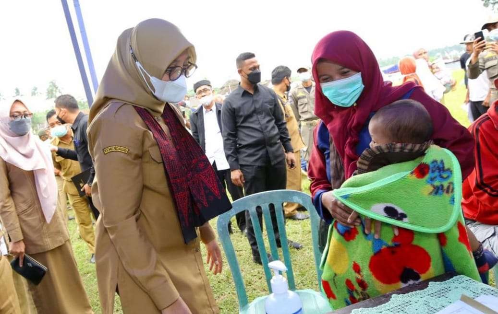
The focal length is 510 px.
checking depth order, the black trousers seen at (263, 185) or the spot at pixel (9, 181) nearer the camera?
the spot at pixel (9, 181)
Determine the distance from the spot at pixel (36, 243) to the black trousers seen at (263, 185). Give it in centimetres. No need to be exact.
193 cm
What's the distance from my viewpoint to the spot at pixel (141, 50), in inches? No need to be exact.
94 in
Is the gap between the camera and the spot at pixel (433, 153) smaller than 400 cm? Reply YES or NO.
YES
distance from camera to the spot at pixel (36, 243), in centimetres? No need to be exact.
364 cm
